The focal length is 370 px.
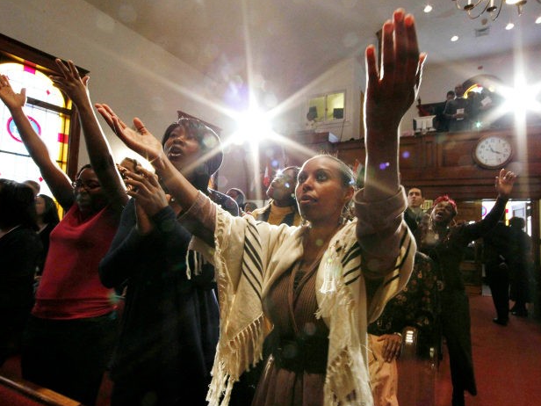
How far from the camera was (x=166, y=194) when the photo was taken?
119 centimetres

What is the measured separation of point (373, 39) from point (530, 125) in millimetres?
3120

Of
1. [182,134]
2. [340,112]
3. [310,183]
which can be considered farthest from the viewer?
[340,112]

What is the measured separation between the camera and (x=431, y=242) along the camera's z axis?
8.62 feet

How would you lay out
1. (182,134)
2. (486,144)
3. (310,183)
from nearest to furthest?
(310,183)
(182,134)
(486,144)

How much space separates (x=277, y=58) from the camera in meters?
7.28

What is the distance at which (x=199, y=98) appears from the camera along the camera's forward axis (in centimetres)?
710

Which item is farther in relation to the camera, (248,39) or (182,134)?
(248,39)

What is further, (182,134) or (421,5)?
(421,5)

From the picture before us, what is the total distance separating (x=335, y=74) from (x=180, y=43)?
11.4ft

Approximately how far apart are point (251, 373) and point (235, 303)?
36cm

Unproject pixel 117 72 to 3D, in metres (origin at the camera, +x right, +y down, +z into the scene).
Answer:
(-2.20, -1.87, 5.32)

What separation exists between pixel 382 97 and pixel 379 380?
52.0 inches

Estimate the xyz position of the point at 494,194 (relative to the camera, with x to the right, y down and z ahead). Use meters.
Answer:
(3.48, -0.13, 5.80)

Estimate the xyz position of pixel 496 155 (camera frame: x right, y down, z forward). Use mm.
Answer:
(3512, -729, 5801)

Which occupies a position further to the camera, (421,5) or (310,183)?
(421,5)

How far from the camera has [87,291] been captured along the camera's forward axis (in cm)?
141

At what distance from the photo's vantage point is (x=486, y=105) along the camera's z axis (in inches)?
244

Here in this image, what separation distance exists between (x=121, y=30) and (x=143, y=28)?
35 cm

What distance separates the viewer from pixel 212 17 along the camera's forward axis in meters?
5.79

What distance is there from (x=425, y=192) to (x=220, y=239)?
19.8 feet

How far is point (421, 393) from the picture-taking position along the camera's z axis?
1.75 metres

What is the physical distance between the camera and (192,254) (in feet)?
3.34
